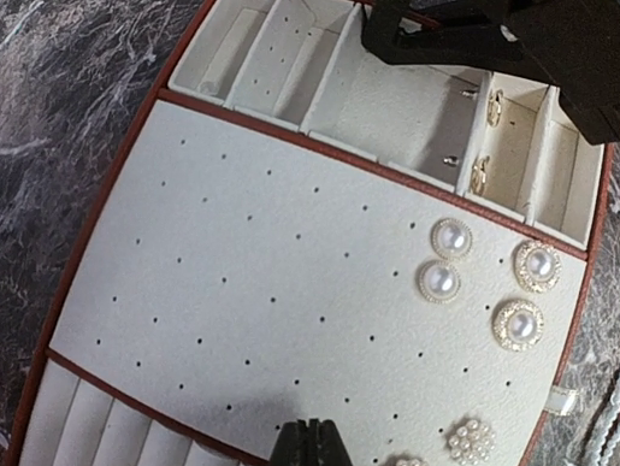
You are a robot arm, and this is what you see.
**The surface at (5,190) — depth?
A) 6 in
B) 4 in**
A) 6 in

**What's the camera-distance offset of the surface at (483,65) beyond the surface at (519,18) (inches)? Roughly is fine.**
2 in.

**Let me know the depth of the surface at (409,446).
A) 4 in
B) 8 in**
A) 4 in

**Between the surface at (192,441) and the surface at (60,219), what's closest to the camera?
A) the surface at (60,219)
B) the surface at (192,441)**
B) the surface at (192,441)

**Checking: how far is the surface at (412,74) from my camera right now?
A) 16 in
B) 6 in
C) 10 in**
B) 6 in

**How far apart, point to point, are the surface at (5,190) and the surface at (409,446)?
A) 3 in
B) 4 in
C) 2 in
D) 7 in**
D) 7 in

